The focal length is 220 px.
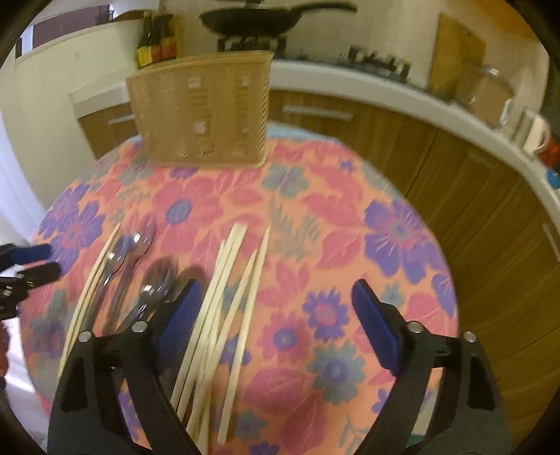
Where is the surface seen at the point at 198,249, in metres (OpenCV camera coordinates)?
(-0.077, 0.021, 0.196)

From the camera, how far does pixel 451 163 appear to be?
16.90 inches

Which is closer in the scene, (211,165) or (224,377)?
(224,377)

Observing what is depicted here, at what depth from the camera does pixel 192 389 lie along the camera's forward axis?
118 mm

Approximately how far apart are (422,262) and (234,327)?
20.3 cm

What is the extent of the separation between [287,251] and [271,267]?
23 millimetres

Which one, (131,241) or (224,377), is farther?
(131,241)

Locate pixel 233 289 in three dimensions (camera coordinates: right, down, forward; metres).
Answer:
(-0.038, 0.053, 0.175)

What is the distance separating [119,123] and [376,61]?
781mm

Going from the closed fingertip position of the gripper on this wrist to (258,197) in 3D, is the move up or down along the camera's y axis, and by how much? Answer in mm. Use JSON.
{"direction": "up", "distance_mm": 70}

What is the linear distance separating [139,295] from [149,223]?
0.09m

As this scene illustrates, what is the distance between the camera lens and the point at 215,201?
0.24m

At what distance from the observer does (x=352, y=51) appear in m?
0.49

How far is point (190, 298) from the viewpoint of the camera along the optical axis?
0.09 m

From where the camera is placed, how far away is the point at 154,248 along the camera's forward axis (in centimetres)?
19.3

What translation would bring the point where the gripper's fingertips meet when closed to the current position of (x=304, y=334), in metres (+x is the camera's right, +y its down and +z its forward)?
(0.019, 0.048, 0.025)

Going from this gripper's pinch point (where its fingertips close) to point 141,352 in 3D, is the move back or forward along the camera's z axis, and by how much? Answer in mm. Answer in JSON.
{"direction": "back", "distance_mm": 76}

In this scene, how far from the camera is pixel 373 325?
0.08 m

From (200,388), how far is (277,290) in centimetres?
10.5

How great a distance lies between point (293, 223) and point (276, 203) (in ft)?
0.11

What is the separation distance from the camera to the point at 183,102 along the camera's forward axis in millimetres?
200

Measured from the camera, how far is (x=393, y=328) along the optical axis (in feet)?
0.23

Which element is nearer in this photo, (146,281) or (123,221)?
(146,281)

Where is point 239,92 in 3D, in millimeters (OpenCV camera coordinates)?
(-42, -145, 195)

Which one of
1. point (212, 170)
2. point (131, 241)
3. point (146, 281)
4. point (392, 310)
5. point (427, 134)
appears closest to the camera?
point (392, 310)

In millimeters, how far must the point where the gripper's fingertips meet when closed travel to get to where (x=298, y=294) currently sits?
53

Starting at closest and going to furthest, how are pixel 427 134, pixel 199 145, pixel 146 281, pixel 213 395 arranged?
pixel 213 395
pixel 146 281
pixel 199 145
pixel 427 134
